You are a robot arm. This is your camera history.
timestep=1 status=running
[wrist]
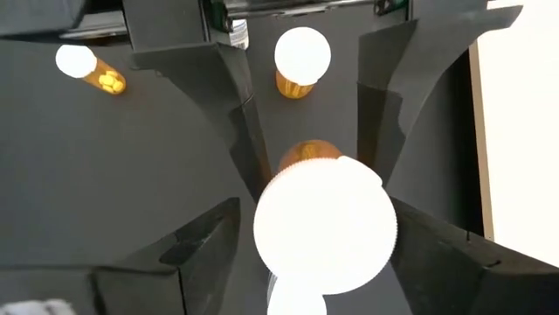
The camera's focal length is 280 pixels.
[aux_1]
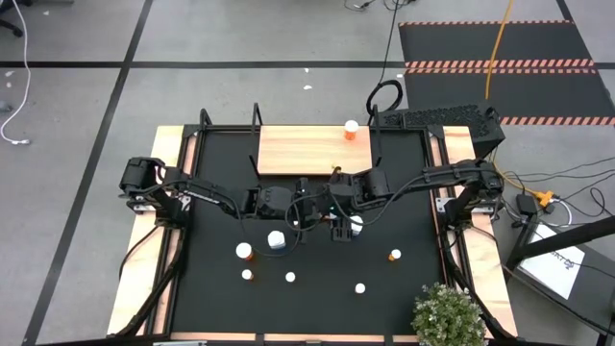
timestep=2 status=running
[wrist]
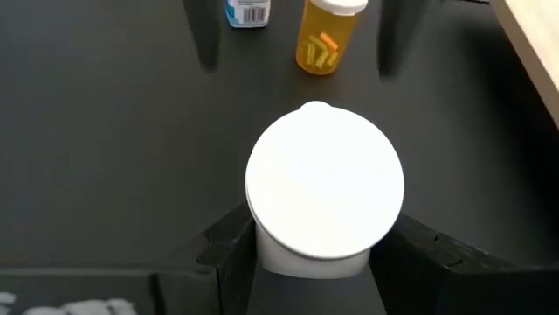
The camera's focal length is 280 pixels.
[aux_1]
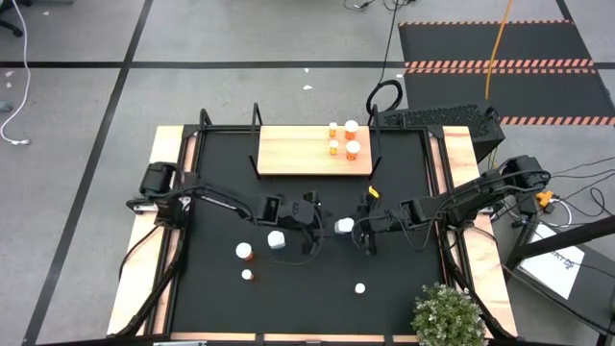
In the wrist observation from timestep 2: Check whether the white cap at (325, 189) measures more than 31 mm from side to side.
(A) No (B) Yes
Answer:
(B) Yes
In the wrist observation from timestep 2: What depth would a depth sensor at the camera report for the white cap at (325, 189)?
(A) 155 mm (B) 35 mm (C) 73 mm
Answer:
(C) 73 mm
